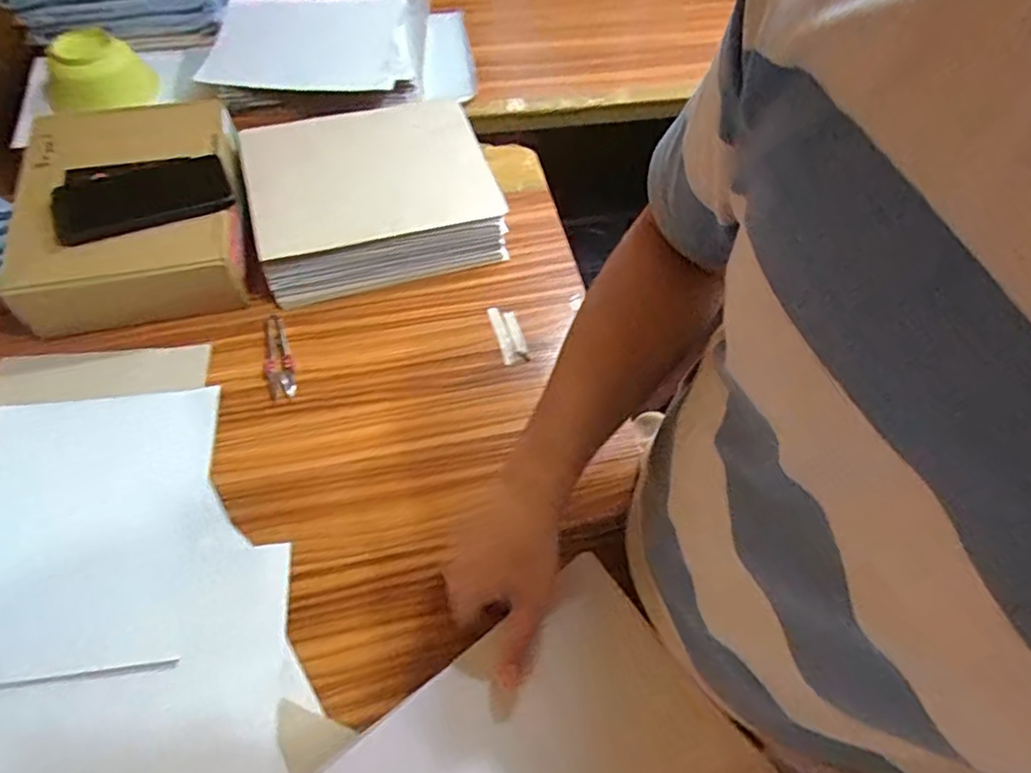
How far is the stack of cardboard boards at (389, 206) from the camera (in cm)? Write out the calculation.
Opposite edges: (251, 230), (494, 174)
Real span ≈ 28.7 cm
Span in pixels = √((494 − 251)² + (230 − 174)²) = 249 px
Focal length ≈ 630 px
Distance from the camera = focal length × real span ÷ span in pixels = 630 × 28.7 ÷ 249 = 72.6 cm
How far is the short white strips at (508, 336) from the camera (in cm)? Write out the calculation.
Opposite edges: (493, 307), (513, 365)
Real span ≈ 6.6 cm
Span in pixels = √((513 − 493)² + (365 − 307)²) = 61 px
Distance from the camera = focal length × real span ÷ span in pixels = 630 × 6.6 ÷ 61 = 68.2 cm
